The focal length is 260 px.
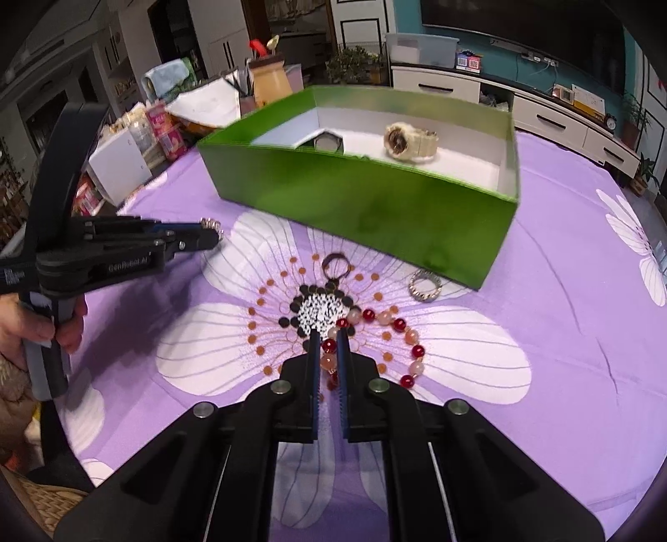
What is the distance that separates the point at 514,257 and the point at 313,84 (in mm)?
3466

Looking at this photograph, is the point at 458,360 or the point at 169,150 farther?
the point at 169,150

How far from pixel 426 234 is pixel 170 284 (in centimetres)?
20.8

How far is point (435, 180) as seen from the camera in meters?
0.116

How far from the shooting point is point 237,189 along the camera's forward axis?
0.232 metres

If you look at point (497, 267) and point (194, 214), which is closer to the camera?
point (497, 267)

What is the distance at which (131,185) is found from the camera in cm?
35.9

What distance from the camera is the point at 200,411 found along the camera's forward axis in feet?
0.197

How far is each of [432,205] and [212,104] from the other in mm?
500

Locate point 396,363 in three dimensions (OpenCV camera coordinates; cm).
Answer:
(3.8, 5.2, 13.4)

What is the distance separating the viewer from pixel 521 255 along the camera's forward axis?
16.5 cm

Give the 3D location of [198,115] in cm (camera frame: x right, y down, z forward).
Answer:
(-24.4, -28.9, 36.6)

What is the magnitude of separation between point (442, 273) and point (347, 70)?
6.534 ft

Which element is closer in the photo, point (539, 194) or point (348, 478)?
point (348, 478)

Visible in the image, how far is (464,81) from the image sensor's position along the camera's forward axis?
3.720 feet

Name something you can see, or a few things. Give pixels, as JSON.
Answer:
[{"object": "sparkly silver ring", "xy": [425, 286]}, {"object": "dark ring", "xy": [337, 267]}]

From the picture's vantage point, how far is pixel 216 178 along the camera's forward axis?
0.786ft

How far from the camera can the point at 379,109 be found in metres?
0.285
